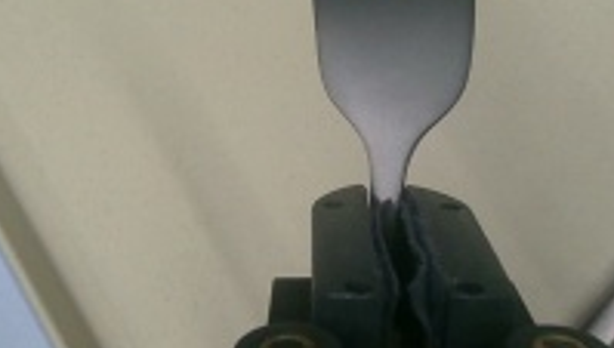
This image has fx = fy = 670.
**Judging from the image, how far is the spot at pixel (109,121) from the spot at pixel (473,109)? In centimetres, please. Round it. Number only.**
11

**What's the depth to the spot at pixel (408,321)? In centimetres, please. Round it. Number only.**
9

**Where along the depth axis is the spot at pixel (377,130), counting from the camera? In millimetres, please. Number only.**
100

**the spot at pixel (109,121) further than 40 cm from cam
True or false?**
False

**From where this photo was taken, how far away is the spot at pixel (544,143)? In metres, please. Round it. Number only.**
0.18

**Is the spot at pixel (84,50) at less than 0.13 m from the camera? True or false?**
False

